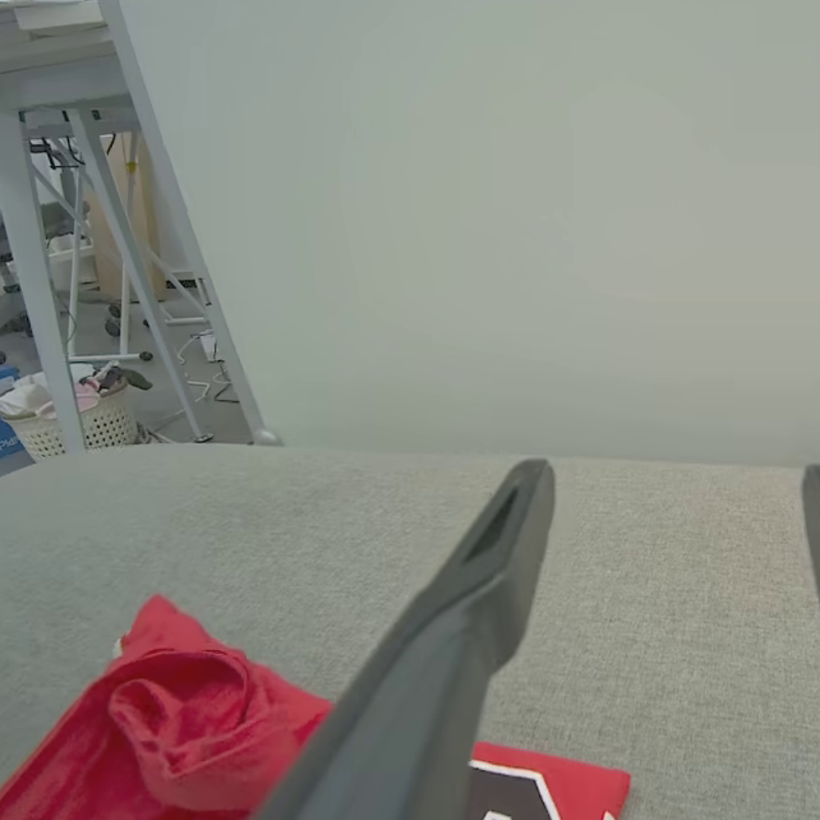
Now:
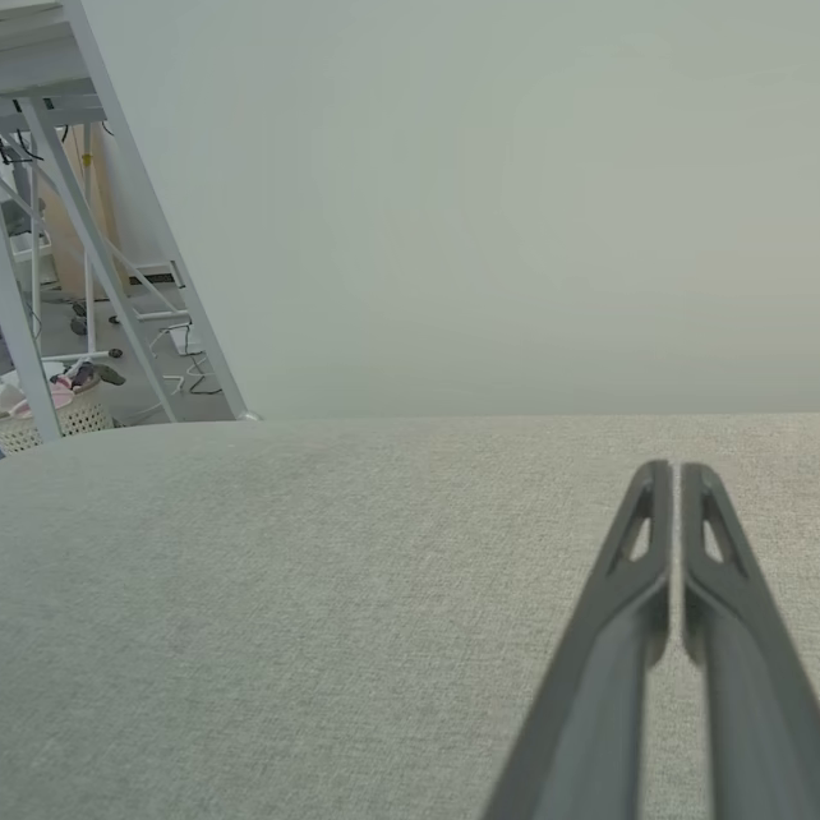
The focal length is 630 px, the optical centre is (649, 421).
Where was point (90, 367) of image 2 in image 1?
[117, 371]
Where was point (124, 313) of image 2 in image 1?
[154, 319]
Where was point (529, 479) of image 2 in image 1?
hidden
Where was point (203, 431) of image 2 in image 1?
[215, 454]
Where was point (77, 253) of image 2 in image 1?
[115, 256]
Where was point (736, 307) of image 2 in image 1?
[756, 352]
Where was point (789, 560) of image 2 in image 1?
[798, 643]
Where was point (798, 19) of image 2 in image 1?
out of view
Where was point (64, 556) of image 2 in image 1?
[59, 585]
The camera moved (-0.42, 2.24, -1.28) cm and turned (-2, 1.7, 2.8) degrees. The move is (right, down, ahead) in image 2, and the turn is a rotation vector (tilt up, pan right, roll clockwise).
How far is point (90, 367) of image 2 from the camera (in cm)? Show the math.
Match in image 1: (117, 371)
Lens distortion: too large to triangulate
Depth by eye ≈ 144.7 cm
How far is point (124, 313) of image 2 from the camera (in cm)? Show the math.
Match in image 1: (154, 319)
Lens distortion: too large to triangulate
Depth by eye ≈ 136.7 cm
